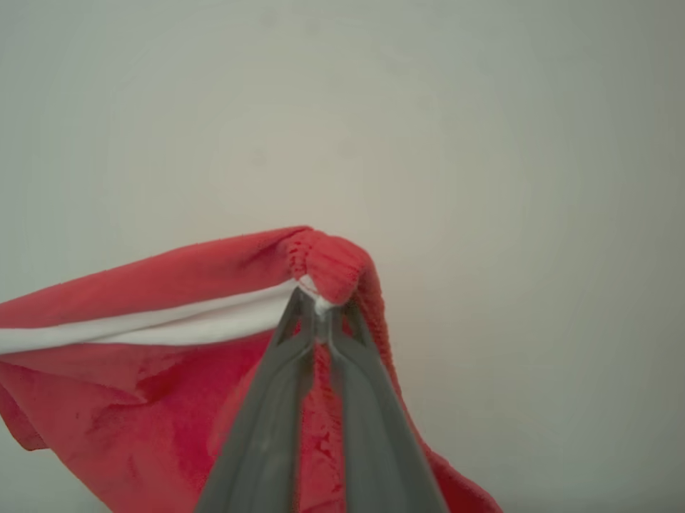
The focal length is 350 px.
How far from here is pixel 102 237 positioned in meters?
0.33

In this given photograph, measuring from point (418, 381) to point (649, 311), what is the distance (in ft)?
0.71

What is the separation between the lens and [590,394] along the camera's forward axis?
0.35m

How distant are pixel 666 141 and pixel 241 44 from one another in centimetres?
40.9

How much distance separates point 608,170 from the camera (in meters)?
0.30

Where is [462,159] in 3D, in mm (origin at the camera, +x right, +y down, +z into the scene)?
(111, -90, 326)

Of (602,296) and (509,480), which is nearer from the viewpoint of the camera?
(602,296)

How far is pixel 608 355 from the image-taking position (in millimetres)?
330

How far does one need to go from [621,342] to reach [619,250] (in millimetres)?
95

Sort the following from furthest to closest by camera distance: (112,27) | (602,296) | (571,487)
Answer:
(571,487)
(112,27)
(602,296)

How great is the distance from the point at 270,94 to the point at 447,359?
0.32 meters

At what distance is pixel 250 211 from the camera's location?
0.33m

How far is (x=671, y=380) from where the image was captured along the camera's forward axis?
1.096 feet

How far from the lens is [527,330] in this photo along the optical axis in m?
0.33

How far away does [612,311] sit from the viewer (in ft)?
1.03

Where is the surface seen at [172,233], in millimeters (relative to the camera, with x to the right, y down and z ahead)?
(-160, -22, 325)

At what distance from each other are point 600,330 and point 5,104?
65.3cm

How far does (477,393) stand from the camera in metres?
0.36

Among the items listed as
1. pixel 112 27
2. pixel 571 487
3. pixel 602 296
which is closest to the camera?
pixel 602 296

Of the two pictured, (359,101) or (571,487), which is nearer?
(359,101)

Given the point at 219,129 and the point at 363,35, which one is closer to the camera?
the point at 363,35

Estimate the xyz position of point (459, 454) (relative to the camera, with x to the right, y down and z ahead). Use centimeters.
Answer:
(13.0, 22.0, 38.9)

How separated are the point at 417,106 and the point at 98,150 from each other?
32.8cm
